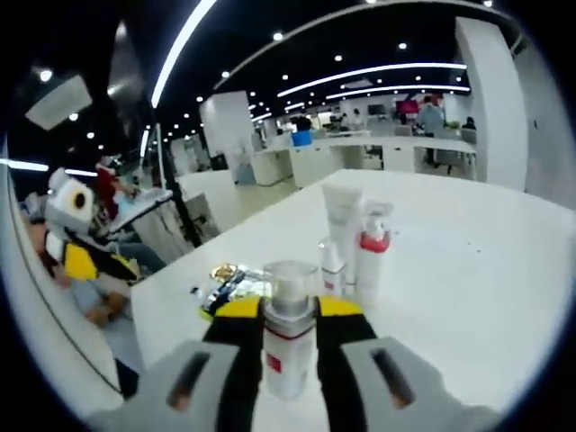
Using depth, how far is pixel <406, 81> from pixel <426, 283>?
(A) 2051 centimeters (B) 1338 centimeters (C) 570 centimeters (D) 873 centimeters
(C)
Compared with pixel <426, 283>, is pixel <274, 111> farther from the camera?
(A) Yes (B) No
(A)
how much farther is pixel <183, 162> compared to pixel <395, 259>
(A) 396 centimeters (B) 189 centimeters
(A)
